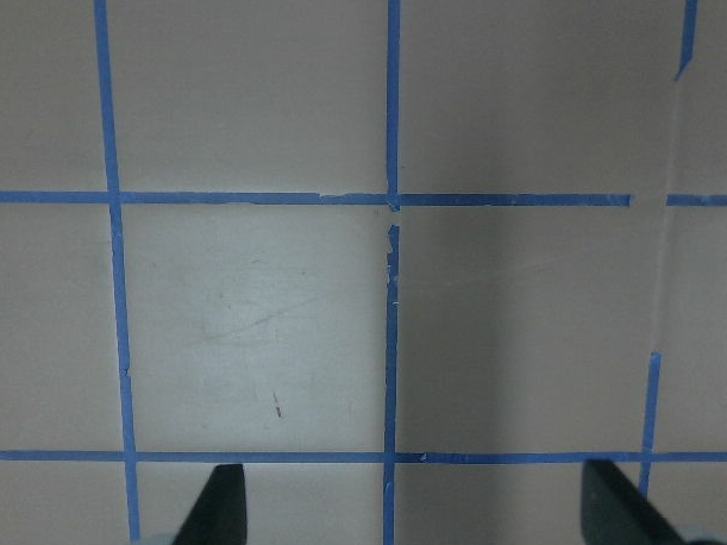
Estimate the distance from the camera to point x=630, y=295. Use m. A rough figure will do.

0.49 metres

Find the distance between point x=270, y=296 and the camera. Use m. A rough figure will do.

0.48 metres

How far into the scene is point x=331, y=414, counting from the camera? Use m. A rough figure will do.

0.50 metres

Looking at this photo, what's the depth of point x=0, y=66? Use m. A rough figure will do.

0.44 metres

Distance of point x=270, y=296 relative to point x=314, y=449? Use m. A rough figure will do.

0.15 metres

